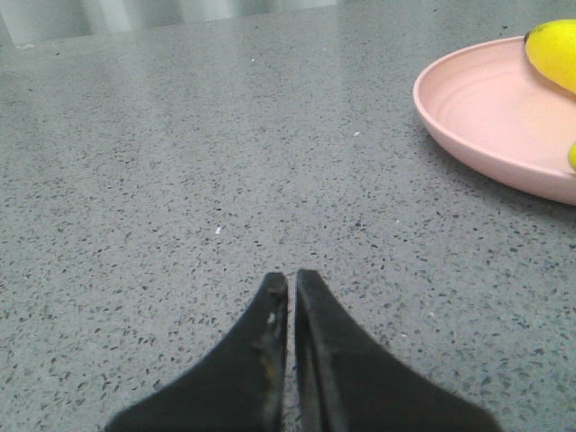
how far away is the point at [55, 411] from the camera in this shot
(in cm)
Maybe 14.7 cm.
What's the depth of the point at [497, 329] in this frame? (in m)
About 0.156 m.
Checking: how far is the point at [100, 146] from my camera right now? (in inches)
Around 12.3 in.
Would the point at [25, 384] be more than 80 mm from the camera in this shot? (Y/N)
Y
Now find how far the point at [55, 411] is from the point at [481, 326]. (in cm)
Just about 14.7 cm.
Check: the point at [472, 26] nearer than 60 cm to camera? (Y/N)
Y
